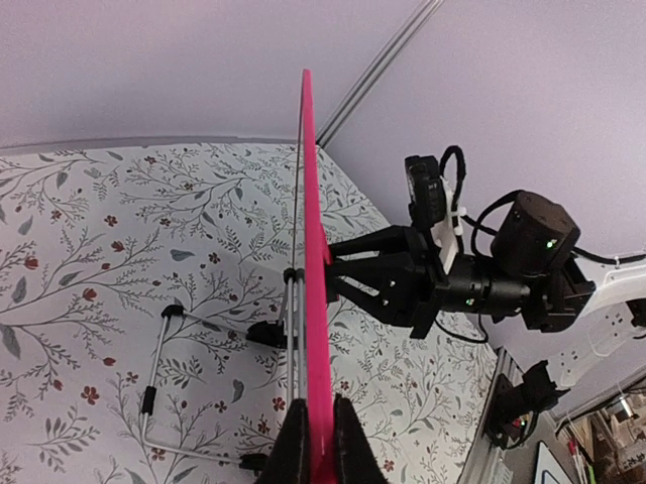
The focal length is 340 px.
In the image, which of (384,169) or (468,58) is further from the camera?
(384,169)

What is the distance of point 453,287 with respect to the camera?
281 millimetres

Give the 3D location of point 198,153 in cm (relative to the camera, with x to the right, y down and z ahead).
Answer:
(-20.9, -14.4, 55.5)

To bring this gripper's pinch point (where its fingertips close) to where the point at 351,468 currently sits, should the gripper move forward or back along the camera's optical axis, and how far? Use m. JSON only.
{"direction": "back", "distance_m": 0.034}

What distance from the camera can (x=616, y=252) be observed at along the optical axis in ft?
1.866

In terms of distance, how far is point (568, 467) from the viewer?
0.576 metres

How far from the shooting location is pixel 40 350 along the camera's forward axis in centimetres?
22.8

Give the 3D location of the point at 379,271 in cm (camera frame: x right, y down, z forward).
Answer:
(4.8, 2.8, 27.4)

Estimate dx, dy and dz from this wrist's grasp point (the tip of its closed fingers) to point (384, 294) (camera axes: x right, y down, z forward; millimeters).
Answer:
(53, -4, 189)

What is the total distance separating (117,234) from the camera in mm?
361

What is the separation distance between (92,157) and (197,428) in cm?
37.9

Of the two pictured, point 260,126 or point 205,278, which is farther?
point 260,126

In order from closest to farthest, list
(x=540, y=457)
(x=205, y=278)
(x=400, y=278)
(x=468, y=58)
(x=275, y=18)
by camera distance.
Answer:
(x=400, y=278), (x=205, y=278), (x=275, y=18), (x=540, y=457), (x=468, y=58)

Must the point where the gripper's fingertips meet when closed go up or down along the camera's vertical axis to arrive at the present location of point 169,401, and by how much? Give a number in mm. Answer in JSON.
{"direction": "down", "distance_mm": 103}

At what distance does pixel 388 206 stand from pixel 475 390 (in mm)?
497

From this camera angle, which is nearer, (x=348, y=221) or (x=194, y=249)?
(x=194, y=249)

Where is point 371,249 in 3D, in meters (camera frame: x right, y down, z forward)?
(0.046, 0.011, 0.304)

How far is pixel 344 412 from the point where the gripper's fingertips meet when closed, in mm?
15

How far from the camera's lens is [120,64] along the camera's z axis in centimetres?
37.9

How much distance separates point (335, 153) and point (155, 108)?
540 millimetres

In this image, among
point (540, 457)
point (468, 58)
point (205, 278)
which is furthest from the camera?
point (468, 58)

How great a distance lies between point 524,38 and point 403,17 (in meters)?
0.292

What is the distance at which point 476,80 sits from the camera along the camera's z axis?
26.88 inches

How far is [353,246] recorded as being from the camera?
30.5 centimetres

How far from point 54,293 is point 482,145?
2.686 ft

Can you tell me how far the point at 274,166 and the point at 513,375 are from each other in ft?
2.402

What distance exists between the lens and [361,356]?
1.533 feet
